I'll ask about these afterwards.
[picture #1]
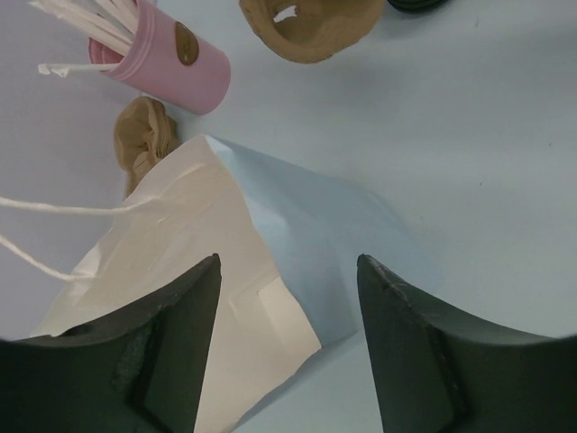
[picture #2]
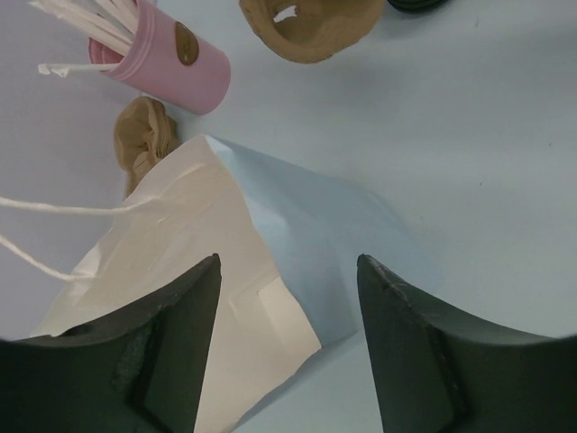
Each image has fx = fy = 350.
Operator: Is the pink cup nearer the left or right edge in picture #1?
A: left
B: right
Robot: A
